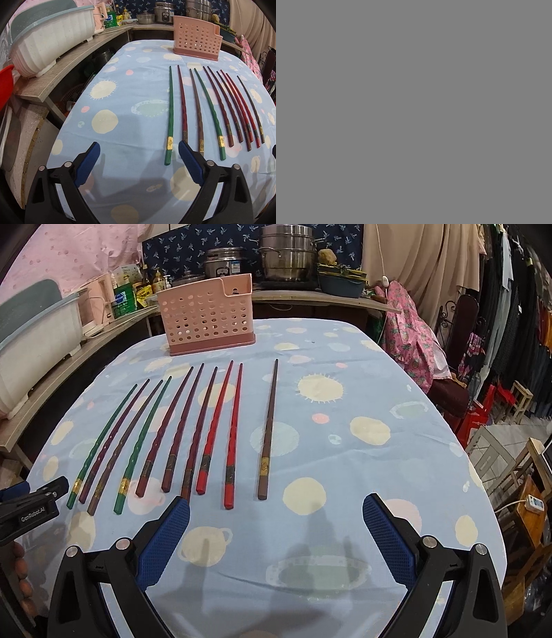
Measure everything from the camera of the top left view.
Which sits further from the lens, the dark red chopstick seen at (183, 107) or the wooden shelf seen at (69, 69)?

wooden shelf

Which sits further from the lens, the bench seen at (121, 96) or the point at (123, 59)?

point at (123, 59)

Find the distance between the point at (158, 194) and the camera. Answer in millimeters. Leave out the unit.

99

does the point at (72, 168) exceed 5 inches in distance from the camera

No.

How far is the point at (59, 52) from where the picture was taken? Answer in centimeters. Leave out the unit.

24.9

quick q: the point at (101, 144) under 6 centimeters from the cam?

No.

